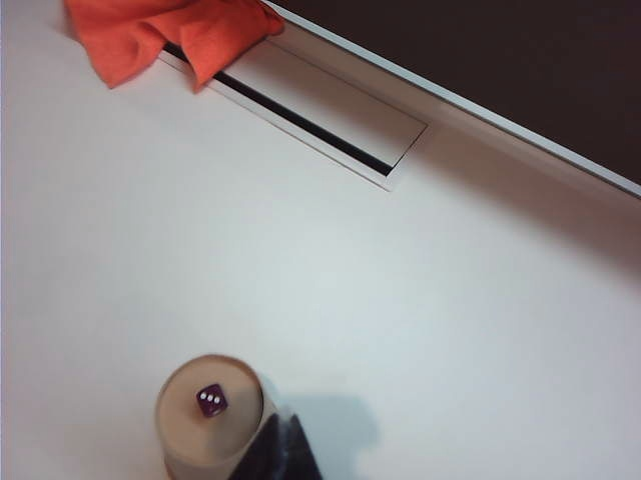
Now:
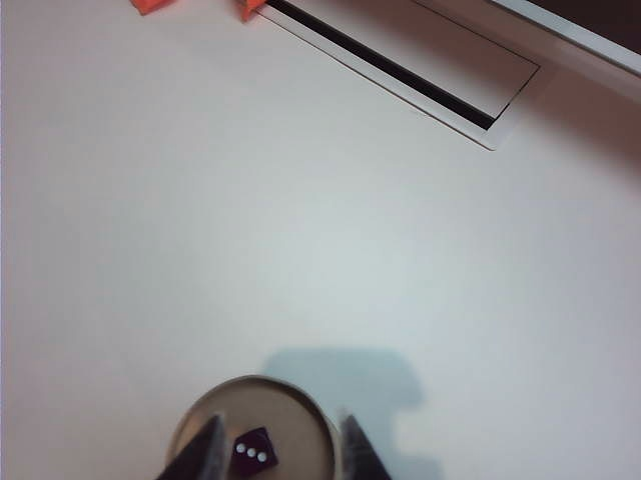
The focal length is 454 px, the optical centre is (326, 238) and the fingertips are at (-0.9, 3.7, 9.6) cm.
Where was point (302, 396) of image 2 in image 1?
[244, 366]
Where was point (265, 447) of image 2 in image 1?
[219, 395]
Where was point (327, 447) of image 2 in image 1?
[259, 397]
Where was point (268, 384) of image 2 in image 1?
[222, 359]
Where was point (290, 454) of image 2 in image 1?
[236, 401]
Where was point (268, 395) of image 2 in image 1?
[222, 365]
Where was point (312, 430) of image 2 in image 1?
[250, 386]
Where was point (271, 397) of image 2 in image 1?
[224, 367]
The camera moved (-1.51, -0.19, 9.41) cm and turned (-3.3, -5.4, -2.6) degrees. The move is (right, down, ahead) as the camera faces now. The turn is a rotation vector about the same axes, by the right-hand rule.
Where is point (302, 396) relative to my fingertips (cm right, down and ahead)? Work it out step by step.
Same point in image 1: (244, 366)
Lens distortion: small
With the camera's turn undone = (244, 366) rotated by (3.3, 5.4, 2.6) degrees = (283, 334)
Parallax in y = 334 - 396 = -62 px
Pixels from centre = 334 - 238 = 96 px
Depth = (focal length · move down - pixels from centre · move ahead) / parallax = (454 · (-0.19) - 96 · 9.41) / (-62) = (-86.26 - 903.36) / (-62) = -989.62 / (-62) = 16.0 cm
Right of the camera = (x - centre x) · depth / focal length = (302 - 326) · 16.0 / 454 = -0.8 cm
Down from the camera = (y - centre y) · depth / focal length = (396 - 238) · 16.0 / 454 = 5.6 cm
Offset = (right, down, depth) - fingertips = (-0.8, 5.6, 16.0) - (-0.9, 3.7, 9.6) = (0.1, 1.9, 6.4) cm
Would closing now pinch that exact spot? no
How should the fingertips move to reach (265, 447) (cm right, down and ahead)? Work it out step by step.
Same point in image 1: (219, 395)
Lens distortion: small
With the camera's turn undone = (219, 395) rotated by (3.3, 5.4, 2.6) degrees = (259, 360)
Parallax in y = 360 - 447 = -87 px
Pixels from centre = 360 - 238 = 122 px
Depth = (focal length · move down - pixels from centre · move ahead) / parallax = (454 · (-0.19) - 122 · 9.41) / (-87) = (-86.26 - 1148.02) / (-87) = -1234.28 / (-87) = 14.2 cm
Right of the camera = (x - centre x) · depth / focal length = (265 - 326) · 14.2 / 454 = -1.9 cm
Down from the camera = (y - centre y) · depth / focal length = (447 - 238) · 14.2 / 454 = 6.5 cm
Offset = (right, down, depth) - fingertips = (-1.9, 6.5, 14.2) - (-0.9, 3.7, 9.6) = (-1.0, 2.8, 4.6) cm
Would closing now pinch that exact spot? no
